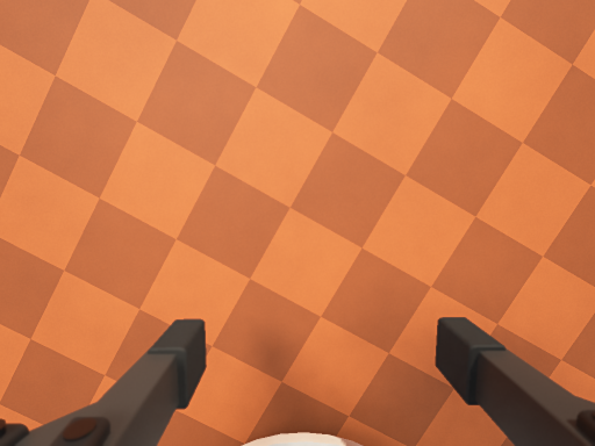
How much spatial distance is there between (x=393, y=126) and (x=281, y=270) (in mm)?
85

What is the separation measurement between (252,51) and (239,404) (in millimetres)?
170

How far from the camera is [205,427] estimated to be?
155mm

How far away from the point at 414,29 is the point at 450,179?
0.224 feet

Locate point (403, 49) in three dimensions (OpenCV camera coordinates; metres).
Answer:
(0.047, -0.077, 0.134)

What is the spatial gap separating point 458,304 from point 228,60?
15.8 cm

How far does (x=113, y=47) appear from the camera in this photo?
132 mm

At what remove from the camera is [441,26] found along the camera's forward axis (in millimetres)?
133

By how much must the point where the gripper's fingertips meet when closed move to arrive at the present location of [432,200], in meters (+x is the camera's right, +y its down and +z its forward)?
(0.056, -0.050, 0.044)

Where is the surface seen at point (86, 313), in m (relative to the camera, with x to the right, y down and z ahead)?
(-0.102, 0.044, 0.147)

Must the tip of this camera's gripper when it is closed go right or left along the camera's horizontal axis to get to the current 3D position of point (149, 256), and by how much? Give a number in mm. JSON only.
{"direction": "left", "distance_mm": 78}

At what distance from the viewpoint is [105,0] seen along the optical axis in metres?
0.130

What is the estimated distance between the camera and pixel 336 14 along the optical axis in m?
0.132

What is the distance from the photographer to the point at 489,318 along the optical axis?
15.0 cm

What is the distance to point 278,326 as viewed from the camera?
14.9 centimetres

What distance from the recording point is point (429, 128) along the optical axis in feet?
0.454

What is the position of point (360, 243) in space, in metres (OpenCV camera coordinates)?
(0.030, 0.010, 0.145)

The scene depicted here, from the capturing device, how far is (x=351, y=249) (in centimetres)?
14.5

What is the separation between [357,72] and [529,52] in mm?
77

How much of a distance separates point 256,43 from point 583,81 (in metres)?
0.149

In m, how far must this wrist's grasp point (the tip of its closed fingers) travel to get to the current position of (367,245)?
0.060
